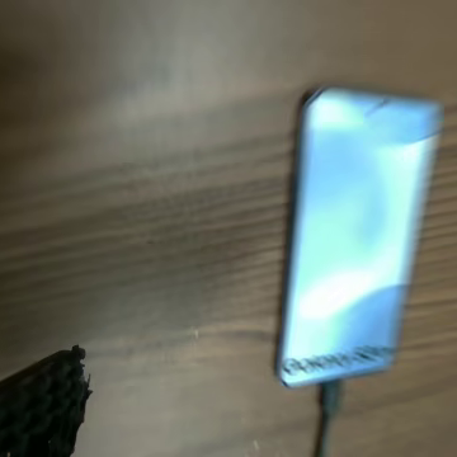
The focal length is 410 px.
The phone has a depth from the camera of 7.8 inches.
Measured along its longest side, the phone is about 6.2 inches.
